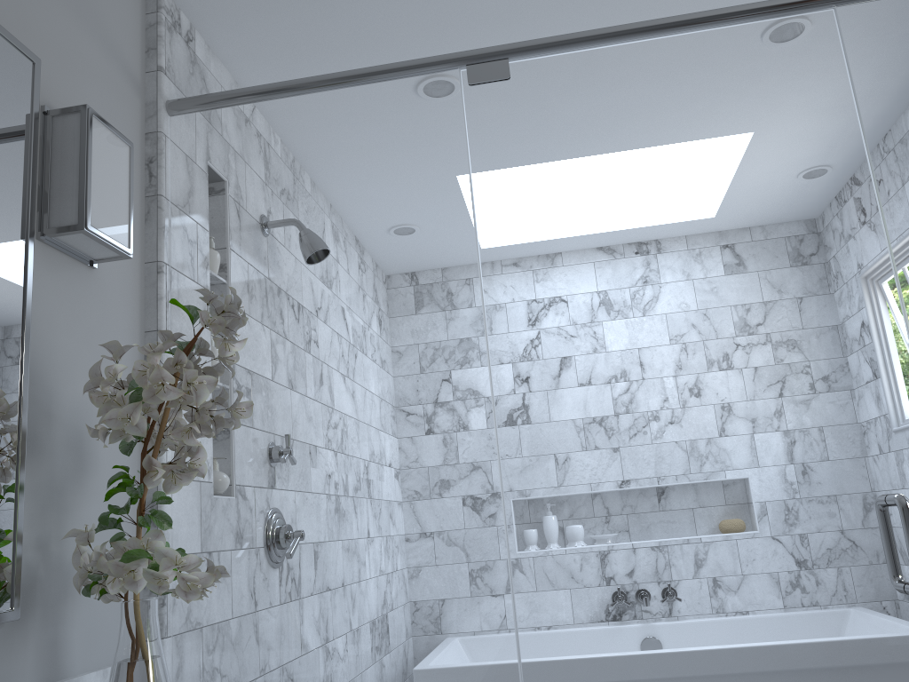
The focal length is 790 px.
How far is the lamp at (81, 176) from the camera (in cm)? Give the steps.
Edge pixels: (86, 104), (86, 263)
Actual size ≈ 30.7 cm
Size in pixels = 263 − 104 = 159 px
Depth = focal length × actual size / size in pixels = 790 × 30.7 / 159 = 152.5 cm
